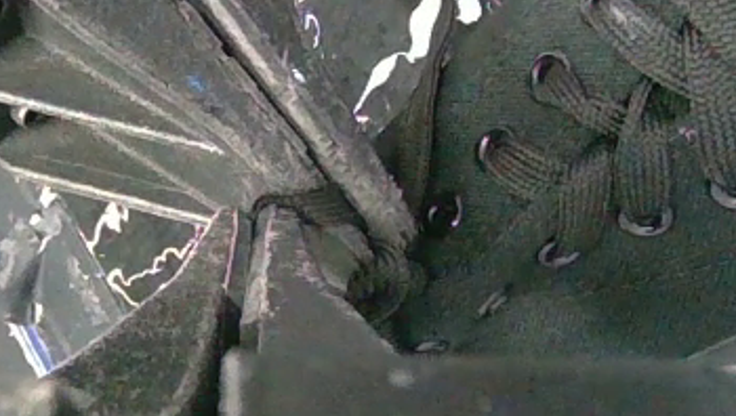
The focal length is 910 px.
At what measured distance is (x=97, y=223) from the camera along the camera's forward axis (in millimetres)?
350

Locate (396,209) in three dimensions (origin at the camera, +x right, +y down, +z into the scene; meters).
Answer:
(0.005, 0.000, 0.158)

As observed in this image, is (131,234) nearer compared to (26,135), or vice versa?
(26,135)

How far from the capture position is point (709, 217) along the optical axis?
0.16m

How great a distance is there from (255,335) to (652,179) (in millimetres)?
87

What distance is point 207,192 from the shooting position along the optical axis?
16.3 centimetres

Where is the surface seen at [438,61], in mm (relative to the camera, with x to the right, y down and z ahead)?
(15, -31, 192)

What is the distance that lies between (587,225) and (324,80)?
51mm

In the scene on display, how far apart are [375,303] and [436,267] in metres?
0.01

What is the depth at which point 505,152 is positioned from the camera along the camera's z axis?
0.551ft

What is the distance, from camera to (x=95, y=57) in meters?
0.15

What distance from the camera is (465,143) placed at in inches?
6.99

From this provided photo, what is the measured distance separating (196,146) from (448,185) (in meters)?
0.05

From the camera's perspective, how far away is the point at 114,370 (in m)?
0.08

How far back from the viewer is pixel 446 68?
18.8 centimetres

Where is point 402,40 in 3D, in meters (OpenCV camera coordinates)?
(0.009, -0.045, 0.241)

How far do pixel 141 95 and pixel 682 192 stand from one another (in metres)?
0.09

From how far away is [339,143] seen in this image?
15.0 centimetres
